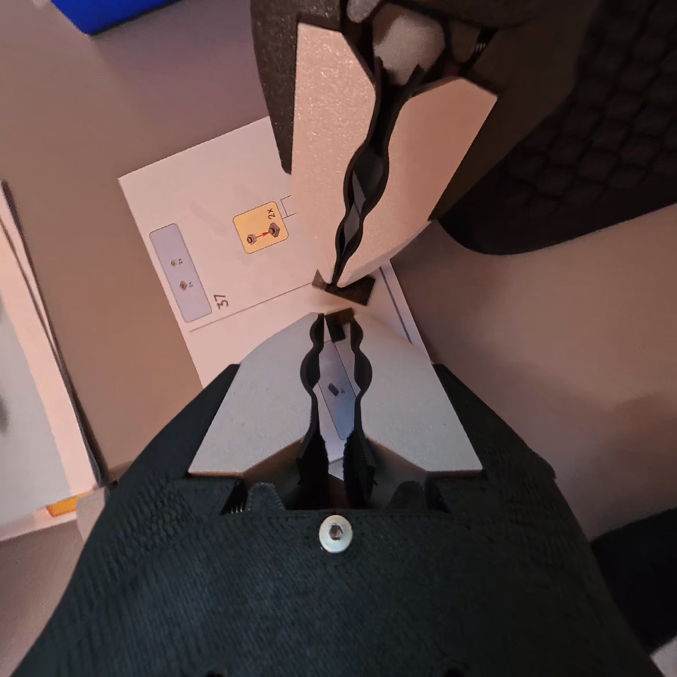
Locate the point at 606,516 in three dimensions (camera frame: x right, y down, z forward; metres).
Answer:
(0.154, 0.102, 0.163)

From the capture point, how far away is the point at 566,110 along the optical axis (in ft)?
0.462

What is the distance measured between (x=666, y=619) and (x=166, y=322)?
305mm

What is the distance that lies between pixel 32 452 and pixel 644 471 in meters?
0.350

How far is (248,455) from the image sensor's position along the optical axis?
66mm

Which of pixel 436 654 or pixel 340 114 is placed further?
pixel 340 114

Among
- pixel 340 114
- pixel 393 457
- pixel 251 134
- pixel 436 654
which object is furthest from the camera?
pixel 251 134

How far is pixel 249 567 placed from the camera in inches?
1.79

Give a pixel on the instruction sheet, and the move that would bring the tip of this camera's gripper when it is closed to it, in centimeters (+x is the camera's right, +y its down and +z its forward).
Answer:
(205, 205), offset (-7.5, -6.6, 1.9)

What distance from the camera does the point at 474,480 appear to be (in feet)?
0.202

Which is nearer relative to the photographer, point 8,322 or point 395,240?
point 395,240

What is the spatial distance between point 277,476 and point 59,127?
0.230 metres

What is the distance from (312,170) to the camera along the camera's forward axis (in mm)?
107

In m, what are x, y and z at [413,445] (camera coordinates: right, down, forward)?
(0.018, 0.026, 0.068)

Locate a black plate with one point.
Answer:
[348, 289]

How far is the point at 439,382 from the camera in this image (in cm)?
8.7

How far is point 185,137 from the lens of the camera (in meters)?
0.162

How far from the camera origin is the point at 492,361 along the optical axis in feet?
0.535

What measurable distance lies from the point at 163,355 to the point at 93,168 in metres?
0.114
